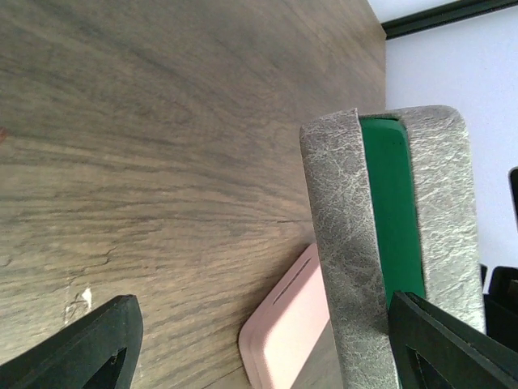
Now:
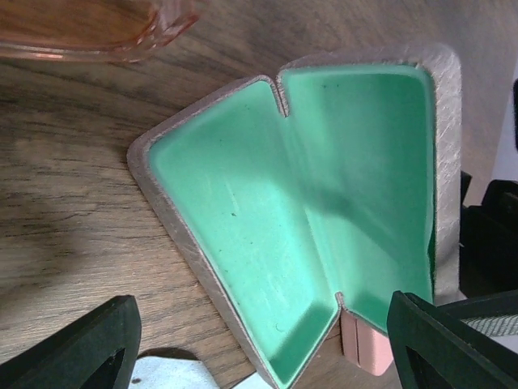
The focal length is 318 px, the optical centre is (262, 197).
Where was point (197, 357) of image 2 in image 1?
out of view
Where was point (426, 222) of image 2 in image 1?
moved
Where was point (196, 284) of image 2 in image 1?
hidden
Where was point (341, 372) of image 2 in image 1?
out of view
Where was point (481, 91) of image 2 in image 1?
hidden
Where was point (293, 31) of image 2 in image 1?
[138, 114]
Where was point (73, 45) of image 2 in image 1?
out of view
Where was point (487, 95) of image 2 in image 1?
hidden
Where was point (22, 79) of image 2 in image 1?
out of view
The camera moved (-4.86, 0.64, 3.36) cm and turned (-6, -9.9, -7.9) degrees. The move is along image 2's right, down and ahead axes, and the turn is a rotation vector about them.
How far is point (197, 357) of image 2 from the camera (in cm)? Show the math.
Same point in image 1: out of view, so can't triangulate
Depth ≈ 15.0 cm
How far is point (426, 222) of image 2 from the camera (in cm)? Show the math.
Same point in image 1: it moved, so can't triangulate
Depth ≈ 12.0 cm
